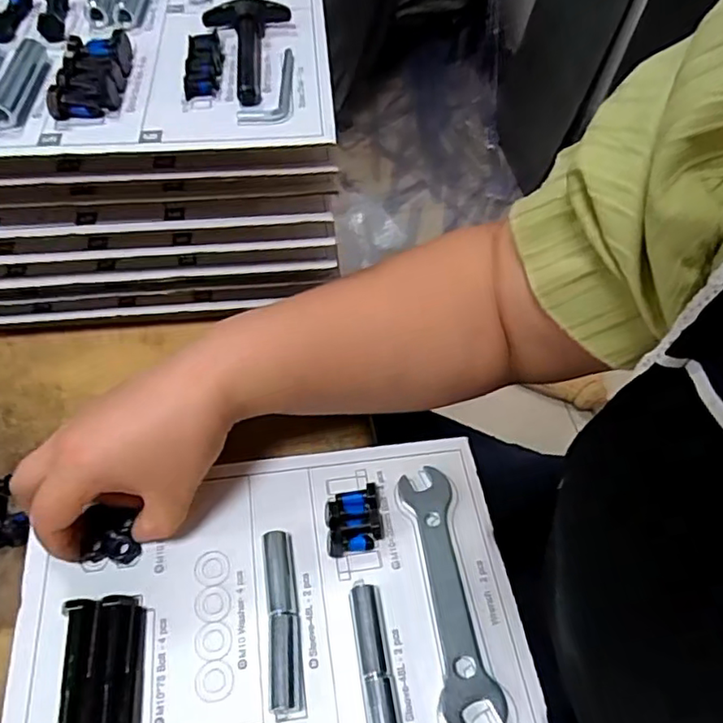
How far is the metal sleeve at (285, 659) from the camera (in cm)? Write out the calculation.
Edge pixels: (283, 613), (286, 717)
Physical size ~ 5.6 cm
Size in the image = sqrt((286 - 283)**2 + (717 - 613)**2) = 104 px
Focal length ~ 610 px
Depth = focal length * physical size / size in the image = 610 * 5.6 / 104 = 32.8 cm
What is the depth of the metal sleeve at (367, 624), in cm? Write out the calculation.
Edge pixels: (362, 584), (375, 676)
Physical size ~ 5.2 cm
Size in the image = sqrt((375 - 362)**2 + (676 - 584)**2) = 93 px
Depth = focal length * physical size / size in the image = 610 * 5.2 / 93 = 34.1 cm
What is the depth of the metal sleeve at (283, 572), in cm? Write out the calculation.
Edge pixels: (276, 530), (283, 613)
Physical size ~ 4.8 cm
Size in the image = sqrt((283 - 276)**2 + (613 - 530)**2) = 83 px
Depth = focal length * physical size / size in the image = 610 * 4.8 / 83 = 35.3 cm
